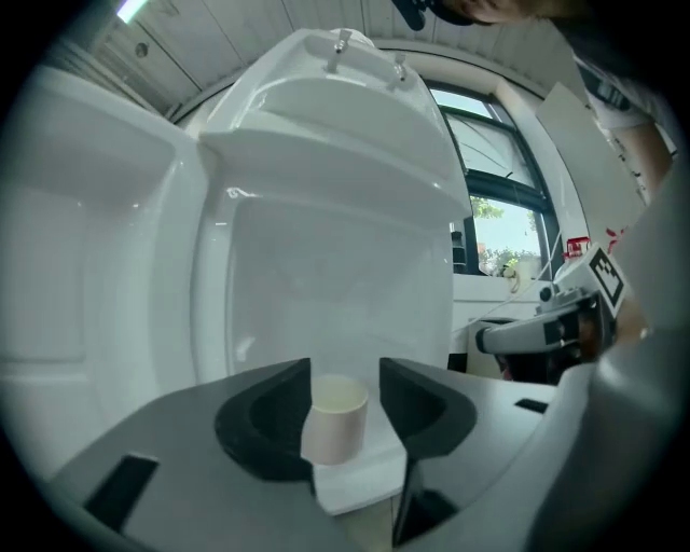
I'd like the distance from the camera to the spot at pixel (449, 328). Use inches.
7.6 inches, roughly.
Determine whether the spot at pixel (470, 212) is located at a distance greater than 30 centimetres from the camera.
no
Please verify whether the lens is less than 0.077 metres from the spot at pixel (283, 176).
no
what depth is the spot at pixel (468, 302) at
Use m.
I'd say 0.492 metres.
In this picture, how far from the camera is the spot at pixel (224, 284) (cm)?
The spot at pixel (224, 284) sits about 11.6 centimetres away.
